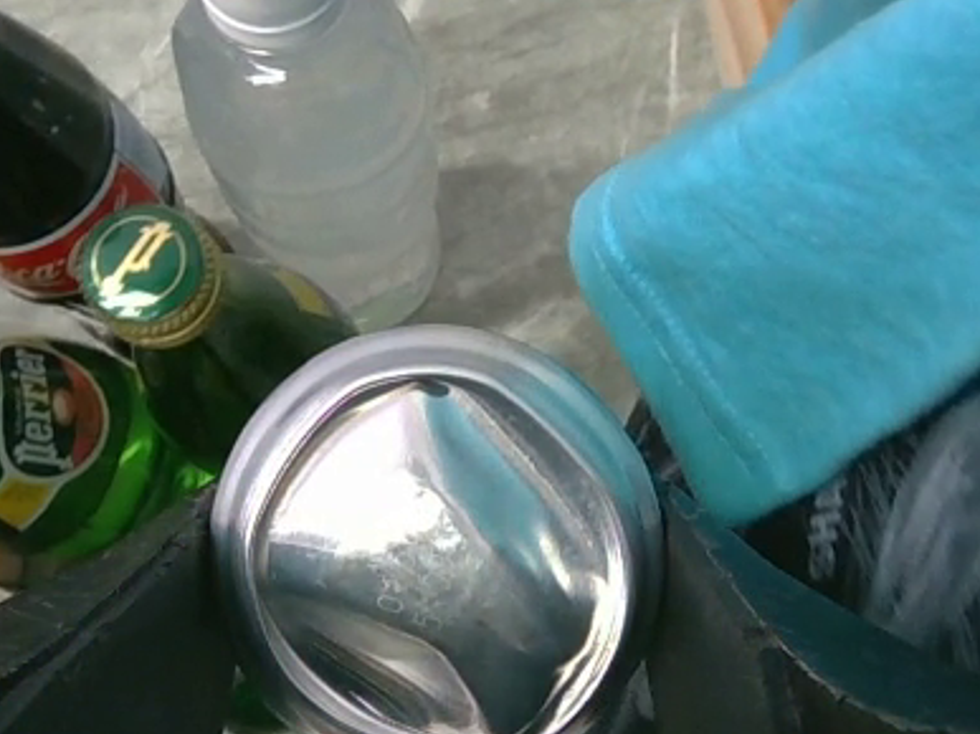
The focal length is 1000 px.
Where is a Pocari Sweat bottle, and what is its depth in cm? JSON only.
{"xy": [302, 82], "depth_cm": 22.4}
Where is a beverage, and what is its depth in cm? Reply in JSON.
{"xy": [34, 439], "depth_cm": 25.4}
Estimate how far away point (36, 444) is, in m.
0.26
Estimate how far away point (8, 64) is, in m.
0.21
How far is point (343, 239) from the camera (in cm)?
28.0
